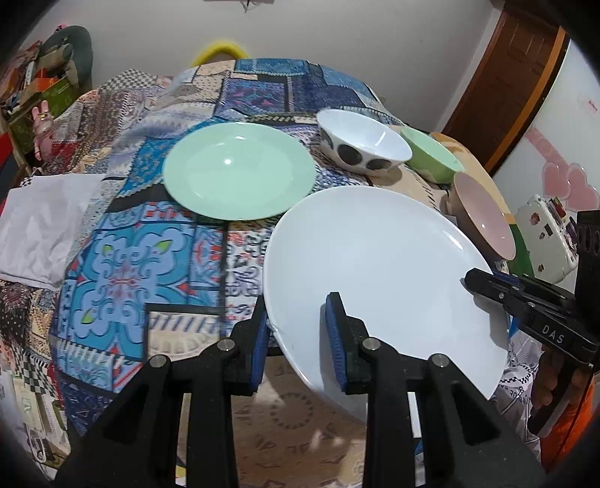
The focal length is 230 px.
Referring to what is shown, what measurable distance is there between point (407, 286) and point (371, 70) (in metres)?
1.822

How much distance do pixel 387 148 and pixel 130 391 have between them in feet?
1.259

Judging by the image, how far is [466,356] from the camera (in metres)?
0.117

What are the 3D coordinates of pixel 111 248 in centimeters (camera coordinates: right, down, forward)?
(-19.3, 0.6, 17.8)

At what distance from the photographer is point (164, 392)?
5.0 centimetres

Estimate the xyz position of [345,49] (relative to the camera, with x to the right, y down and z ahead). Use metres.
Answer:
(0.310, -1.323, 1.149)

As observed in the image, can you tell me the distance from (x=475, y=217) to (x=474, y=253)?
20.4 centimetres

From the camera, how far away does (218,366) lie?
0.065 m

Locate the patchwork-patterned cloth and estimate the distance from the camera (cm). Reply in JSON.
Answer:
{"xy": [124, 263], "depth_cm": 17.0}

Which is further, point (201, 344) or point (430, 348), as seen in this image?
point (201, 344)

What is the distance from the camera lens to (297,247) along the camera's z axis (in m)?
0.141

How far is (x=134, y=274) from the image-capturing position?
165mm

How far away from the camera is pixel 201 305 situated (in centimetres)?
17.0

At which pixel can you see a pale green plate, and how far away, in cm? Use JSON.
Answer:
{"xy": [240, 169], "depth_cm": 26.4}

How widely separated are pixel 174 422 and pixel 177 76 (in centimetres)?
95.1

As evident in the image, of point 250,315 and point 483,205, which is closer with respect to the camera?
point 250,315

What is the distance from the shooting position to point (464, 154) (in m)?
0.414

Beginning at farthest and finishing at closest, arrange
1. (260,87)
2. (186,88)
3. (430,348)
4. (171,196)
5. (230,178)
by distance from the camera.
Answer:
1. (260,87)
2. (186,88)
3. (230,178)
4. (171,196)
5. (430,348)

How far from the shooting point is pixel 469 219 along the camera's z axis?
0.743 feet
